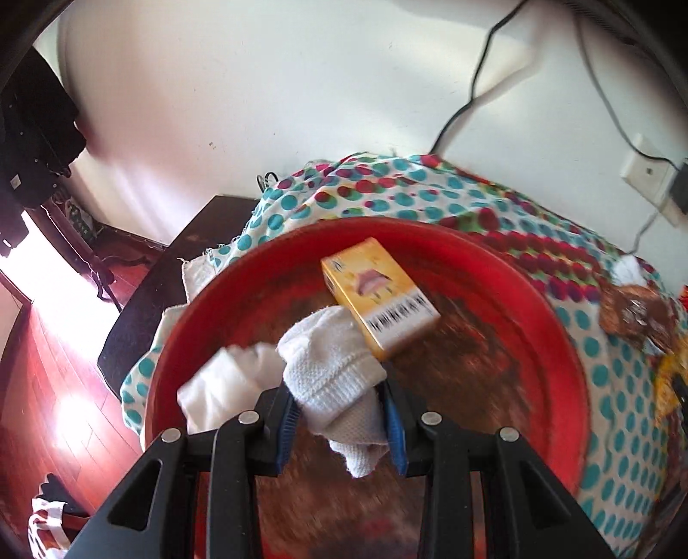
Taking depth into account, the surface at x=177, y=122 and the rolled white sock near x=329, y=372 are 63.5cm apart.
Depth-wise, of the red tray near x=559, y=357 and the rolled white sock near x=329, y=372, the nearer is the rolled white sock.
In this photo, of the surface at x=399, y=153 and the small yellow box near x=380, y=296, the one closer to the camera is the small yellow box near x=380, y=296.
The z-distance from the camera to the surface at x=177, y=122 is 41.3cm.
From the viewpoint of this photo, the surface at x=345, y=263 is 20.2cm away.
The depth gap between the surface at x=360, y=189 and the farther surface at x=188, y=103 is 6.3cm.
